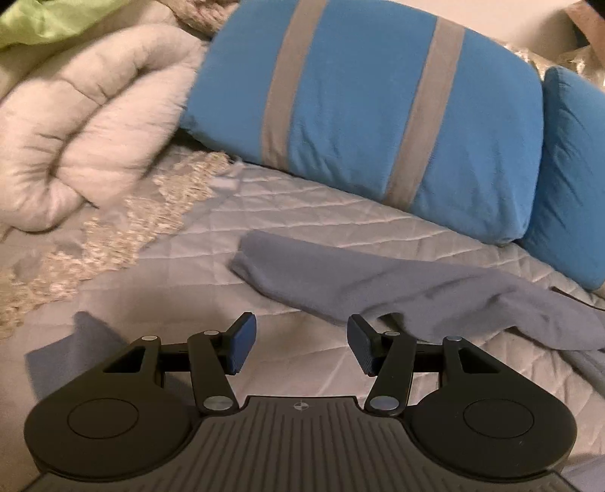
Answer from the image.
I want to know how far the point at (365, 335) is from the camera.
The camera is 11cm from the point at (365, 335).
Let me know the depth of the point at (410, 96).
Around 31cm.
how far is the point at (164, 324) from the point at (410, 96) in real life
approx 38cm
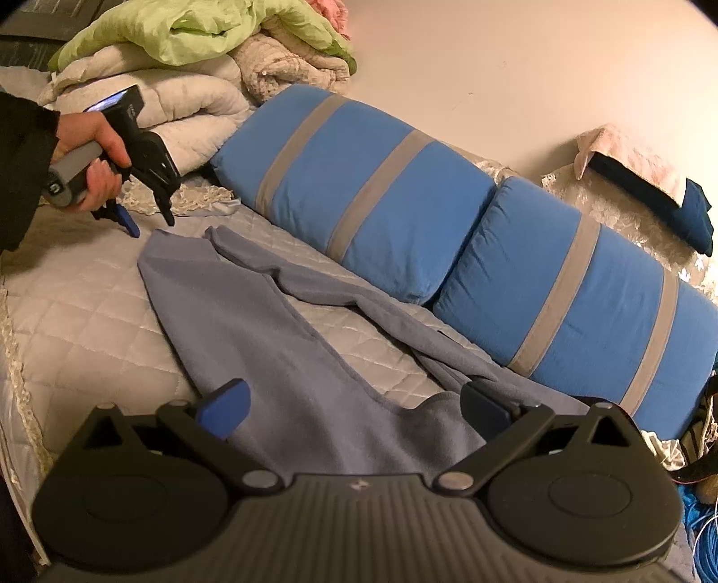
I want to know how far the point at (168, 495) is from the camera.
The camera is 5cm from the point at (168, 495).
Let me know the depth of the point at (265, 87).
Around 70cm.
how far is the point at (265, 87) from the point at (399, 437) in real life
approx 84cm
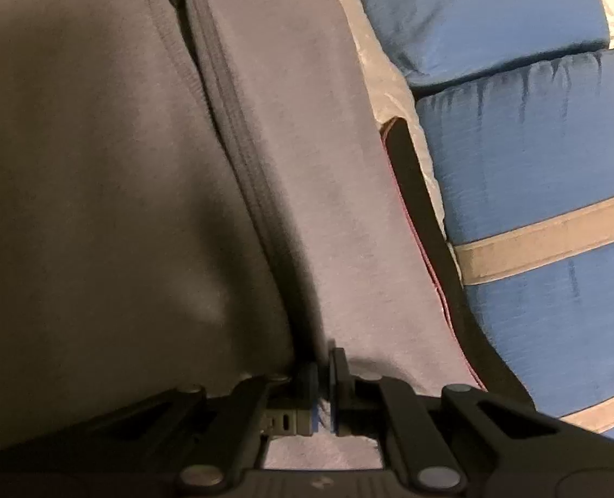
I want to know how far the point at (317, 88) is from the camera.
The camera is 20cm from the point at (317, 88).
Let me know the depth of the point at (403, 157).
Around 34cm.
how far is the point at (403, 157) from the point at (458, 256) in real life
approx 13cm
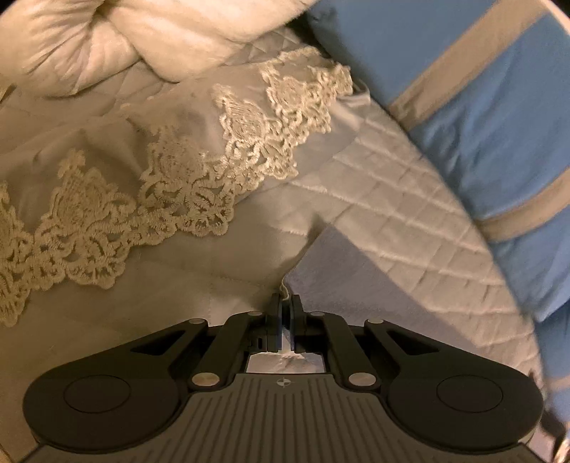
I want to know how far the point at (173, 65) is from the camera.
The camera is 20cm from the point at (173, 65).
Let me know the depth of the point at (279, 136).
Around 22cm.
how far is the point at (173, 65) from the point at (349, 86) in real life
approx 20cm
